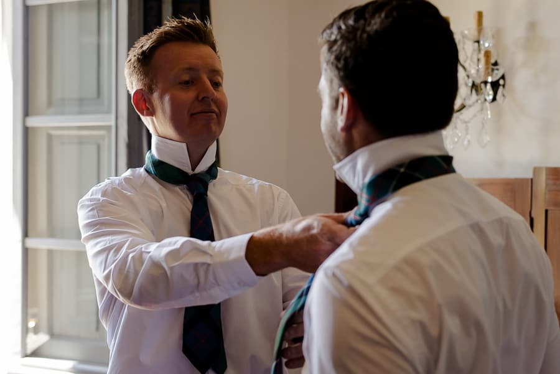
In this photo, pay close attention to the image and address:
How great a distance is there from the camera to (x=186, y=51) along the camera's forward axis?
1.62m

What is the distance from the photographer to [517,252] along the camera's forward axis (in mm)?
840

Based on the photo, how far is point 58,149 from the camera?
9.53ft

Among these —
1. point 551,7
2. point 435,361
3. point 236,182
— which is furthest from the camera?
point 551,7

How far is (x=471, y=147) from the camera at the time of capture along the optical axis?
10.3 ft

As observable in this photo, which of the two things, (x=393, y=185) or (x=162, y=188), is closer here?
(x=393, y=185)

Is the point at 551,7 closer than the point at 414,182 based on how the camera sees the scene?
No

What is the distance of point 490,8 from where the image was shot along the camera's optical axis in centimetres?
309

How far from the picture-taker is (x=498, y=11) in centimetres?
305

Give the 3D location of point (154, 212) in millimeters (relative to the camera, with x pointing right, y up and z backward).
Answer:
(-333, -68, -1555)

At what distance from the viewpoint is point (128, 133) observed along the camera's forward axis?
272 centimetres

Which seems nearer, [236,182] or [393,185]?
[393,185]

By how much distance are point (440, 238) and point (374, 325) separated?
0.50 feet

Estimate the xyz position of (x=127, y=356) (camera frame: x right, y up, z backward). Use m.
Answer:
(-0.37, -0.41, -1.43)

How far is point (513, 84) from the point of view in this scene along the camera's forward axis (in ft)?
9.84

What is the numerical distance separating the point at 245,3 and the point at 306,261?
2.64m

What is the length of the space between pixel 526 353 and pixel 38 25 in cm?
276

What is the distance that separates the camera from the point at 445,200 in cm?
83

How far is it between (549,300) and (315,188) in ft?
8.99

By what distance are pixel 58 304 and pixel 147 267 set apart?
1948 millimetres

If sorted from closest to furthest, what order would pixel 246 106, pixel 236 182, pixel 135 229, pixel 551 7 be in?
pixel 135 229 < pixel 236 182 < pixel 551 7 < pixel 246 106

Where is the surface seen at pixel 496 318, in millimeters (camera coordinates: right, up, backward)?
(303, -184, -818)

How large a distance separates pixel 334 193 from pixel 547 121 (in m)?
1.25
